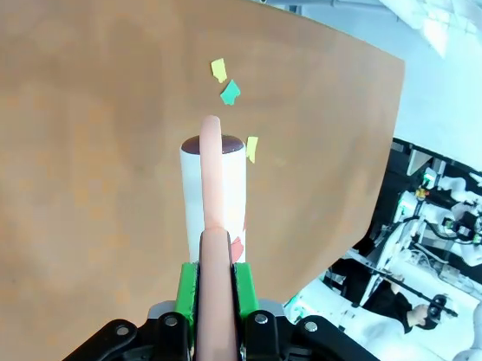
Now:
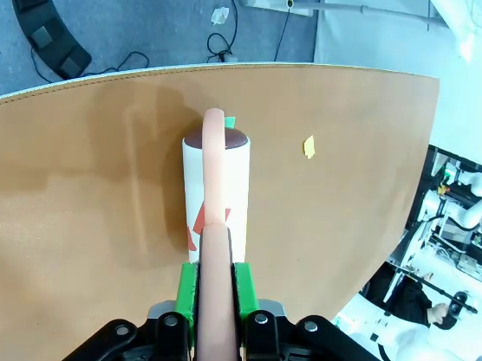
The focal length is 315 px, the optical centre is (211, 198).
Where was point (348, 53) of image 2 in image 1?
hidden
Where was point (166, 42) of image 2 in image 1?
hidden
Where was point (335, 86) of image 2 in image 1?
[250, 17]
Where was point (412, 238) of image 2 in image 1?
[388, 240]
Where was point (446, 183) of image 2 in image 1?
[426, 187]
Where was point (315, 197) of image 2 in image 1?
[236, 130]
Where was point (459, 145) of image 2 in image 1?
[435, 140]
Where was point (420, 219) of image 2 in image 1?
[396, 220]
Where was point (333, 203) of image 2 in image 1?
[264, 146]
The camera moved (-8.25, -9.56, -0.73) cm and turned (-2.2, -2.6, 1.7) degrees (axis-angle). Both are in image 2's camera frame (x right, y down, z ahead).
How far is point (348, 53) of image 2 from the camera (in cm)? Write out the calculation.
Same point in image 1: hidden, so can't triangulate
Depth by eye ≈ 142.8 cm
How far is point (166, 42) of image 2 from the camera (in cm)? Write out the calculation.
Same point in image 1: hidden, so can't triangulate
Depth by eye ≈ 100.5 cm
